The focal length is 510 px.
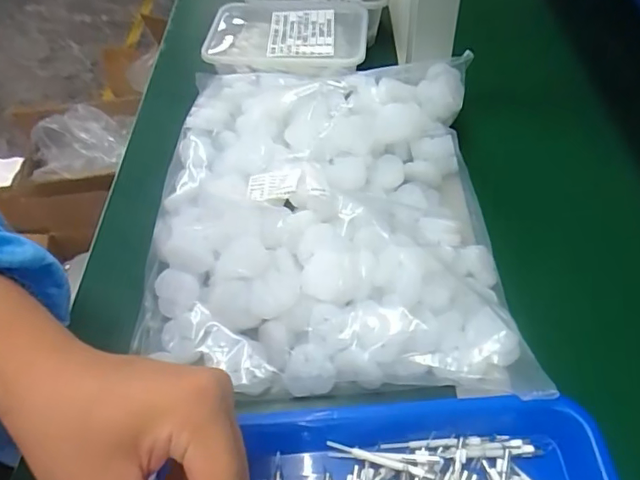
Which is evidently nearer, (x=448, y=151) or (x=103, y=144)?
(x=448, y=151)

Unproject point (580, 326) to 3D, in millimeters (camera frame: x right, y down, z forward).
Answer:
(344, 113, 652)

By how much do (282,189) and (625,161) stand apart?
1.443ft

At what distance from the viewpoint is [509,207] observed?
61.8cm

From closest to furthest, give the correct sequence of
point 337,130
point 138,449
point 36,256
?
point 138,449
point 36,256
point 337,130

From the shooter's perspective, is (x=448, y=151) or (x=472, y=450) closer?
(x=472, y=450)

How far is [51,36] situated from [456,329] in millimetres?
1845

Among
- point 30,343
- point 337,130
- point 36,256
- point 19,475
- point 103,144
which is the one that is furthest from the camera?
point 103,144

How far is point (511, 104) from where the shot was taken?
0.58m

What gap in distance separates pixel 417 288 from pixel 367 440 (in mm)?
111

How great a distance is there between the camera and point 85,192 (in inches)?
32.02

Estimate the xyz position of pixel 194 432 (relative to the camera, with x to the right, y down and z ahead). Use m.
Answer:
(-0.053, 0.082, 0.220)

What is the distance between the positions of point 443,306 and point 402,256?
5.2 centimetres

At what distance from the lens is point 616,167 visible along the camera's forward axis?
22.78 inches

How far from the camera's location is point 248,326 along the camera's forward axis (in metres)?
0.38

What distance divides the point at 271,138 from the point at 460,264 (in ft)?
0.68

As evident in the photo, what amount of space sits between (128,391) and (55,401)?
0.105ft

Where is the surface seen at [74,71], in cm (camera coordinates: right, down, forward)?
(-75.9, -52.2, 161.9)

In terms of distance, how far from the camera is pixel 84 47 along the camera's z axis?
1.64 metres

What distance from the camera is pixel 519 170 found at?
598mm

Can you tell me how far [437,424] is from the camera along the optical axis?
331 mm

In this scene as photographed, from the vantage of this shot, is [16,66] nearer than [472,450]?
No

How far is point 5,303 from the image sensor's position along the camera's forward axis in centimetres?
28.0
